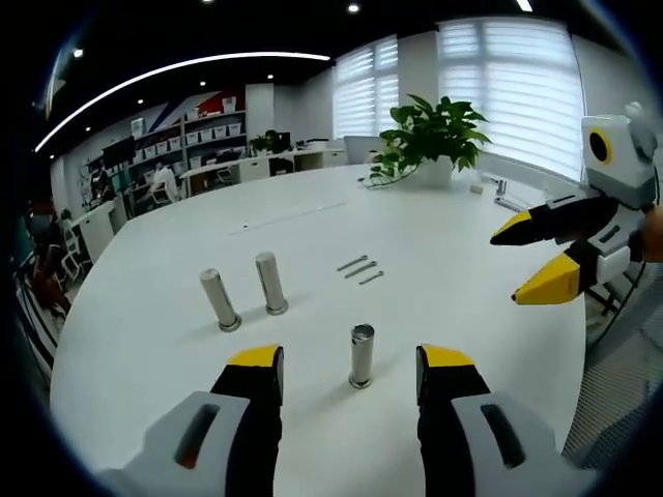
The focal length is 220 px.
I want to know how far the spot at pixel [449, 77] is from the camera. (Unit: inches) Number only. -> 69.4
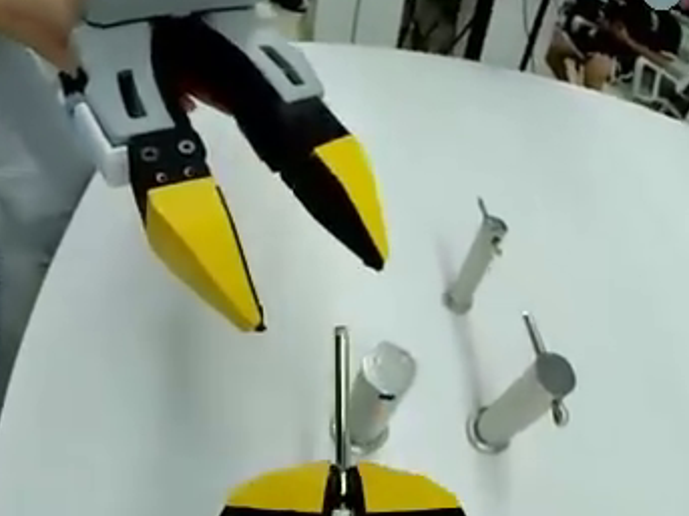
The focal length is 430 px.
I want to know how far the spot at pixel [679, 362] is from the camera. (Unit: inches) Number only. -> 9.0
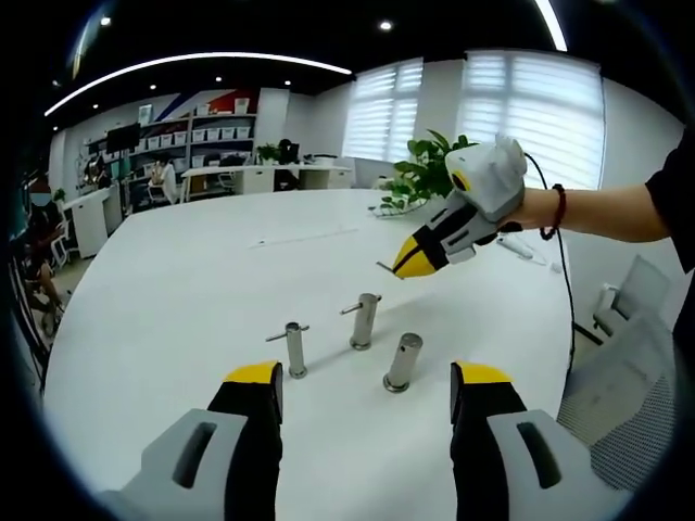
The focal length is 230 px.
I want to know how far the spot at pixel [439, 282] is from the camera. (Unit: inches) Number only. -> 16.3
